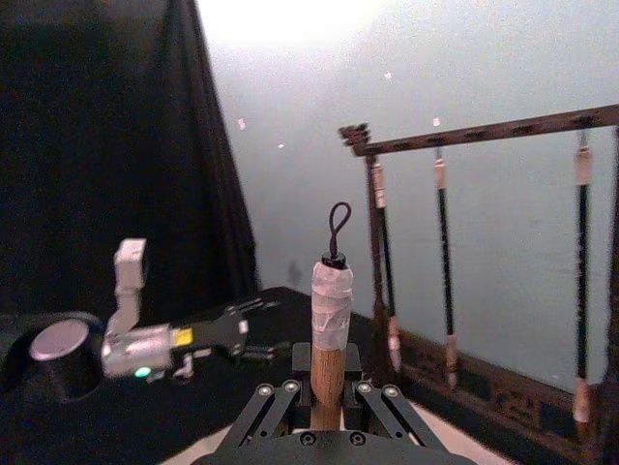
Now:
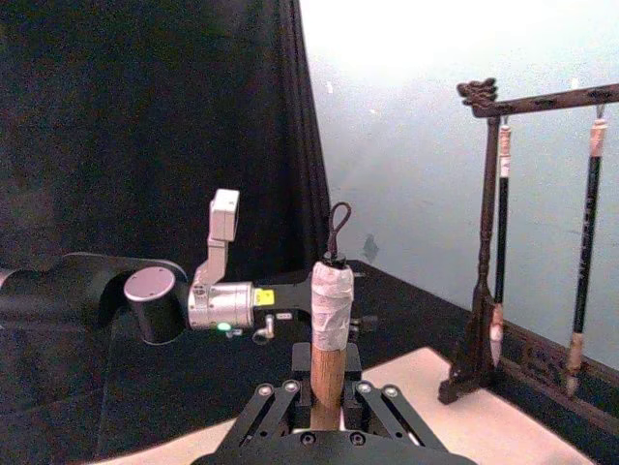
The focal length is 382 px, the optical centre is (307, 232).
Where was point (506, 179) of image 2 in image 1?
[383, 209]
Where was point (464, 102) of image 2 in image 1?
[346, 143]
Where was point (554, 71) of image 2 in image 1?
[420, 112]
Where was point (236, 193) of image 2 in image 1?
[142, 241]
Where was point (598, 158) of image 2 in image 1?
[441, 190]
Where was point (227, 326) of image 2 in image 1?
[146, 371]
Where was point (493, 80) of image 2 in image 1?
[364, 125]
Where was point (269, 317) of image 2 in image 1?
[187, 356]
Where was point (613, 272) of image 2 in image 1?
[484, 277]
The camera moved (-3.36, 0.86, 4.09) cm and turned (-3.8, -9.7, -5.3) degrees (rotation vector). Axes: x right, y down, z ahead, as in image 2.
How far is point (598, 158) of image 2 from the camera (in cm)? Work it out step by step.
In image 1: (441, 190)
Lens distortion: small
Corrected for the turn = (441, 190) rotated by (3.8, 9.7, 5.3) degrees = (526, 177)
Shift in x = 526 - 598 = -72 px
Pixels from centre = 526 - 307 = 219 px
Depth = (focal length * move right - pixels from centre * move ahead) / shift = (382 * (-3.36) - 219 * 4.09) / (-72) = (-1283.52 - 895.71) / (-72) = -2179.23 / (-72) = 30.3 cm
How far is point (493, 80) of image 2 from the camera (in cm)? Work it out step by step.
In image 1: (364, 125)
Lens distortion: small
Corrected for the turn = (364, 125) rotated by (3.8, 9.7, 5.3) degrees = (446, 101)
Shift in x = 446 - 493 = -47 px
Pixels from centre = 446 - 307 = 139 px
Depth = (focal length * move right - pixels from centre * move ahead) / shift = (382 * (-3.36) - 139 * 4.09) / (-47) = (-1283.52 - 568.51) / (-47) = -1852.03 / (-47) = 39.4 cm
